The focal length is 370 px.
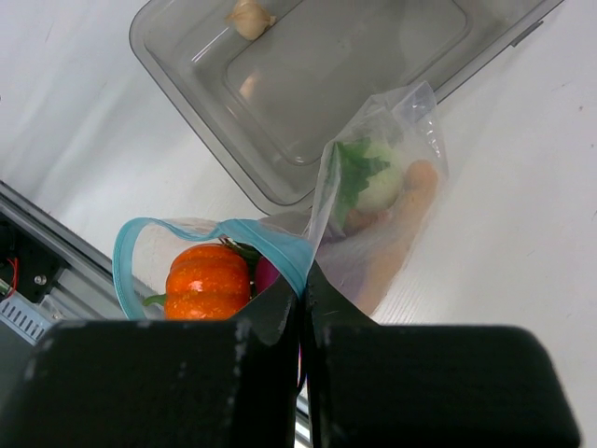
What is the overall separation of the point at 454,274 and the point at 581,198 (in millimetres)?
174

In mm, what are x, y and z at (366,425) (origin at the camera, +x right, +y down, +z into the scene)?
(6, 17, 29)

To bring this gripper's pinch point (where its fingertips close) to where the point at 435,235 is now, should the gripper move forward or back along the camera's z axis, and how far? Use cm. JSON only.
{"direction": "forward", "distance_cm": 29.2}

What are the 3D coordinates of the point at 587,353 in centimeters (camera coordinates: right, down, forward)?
(33.4, 16.1, 40.2)

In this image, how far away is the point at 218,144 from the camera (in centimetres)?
40.1

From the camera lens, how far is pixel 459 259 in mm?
434

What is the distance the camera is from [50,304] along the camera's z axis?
49.9 centimetres

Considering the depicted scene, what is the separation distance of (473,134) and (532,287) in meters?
0.195

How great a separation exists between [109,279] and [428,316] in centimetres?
41.6

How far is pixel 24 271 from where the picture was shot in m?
0.503

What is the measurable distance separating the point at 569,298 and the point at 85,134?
661 mm

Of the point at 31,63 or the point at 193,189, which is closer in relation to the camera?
the point at 193,189

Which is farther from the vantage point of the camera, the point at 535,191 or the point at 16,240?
the point at 16,240

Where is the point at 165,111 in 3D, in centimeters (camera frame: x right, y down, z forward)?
(-17.9, -14.1, 51.1)

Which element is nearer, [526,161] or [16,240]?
[526,161]

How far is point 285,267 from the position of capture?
0.398ft

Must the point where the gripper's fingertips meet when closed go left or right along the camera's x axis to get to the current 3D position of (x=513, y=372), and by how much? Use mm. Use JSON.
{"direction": "right", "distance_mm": 20}

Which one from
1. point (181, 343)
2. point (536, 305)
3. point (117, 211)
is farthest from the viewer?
point (117, 211)

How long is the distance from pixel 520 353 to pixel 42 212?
24.35 inches

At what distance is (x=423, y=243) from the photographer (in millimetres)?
442

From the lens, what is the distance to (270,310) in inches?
3.49

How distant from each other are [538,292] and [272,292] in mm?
435

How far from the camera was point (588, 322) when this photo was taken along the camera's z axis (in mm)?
405

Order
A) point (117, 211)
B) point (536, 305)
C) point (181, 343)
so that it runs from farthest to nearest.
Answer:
point (117, 211) → point (536, 305) → point (181, 343)

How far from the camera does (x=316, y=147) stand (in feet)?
1.563

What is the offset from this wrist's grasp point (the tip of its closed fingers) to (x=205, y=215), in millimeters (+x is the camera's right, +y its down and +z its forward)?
(-116, -15, 336)

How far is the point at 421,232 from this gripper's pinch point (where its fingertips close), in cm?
33.0
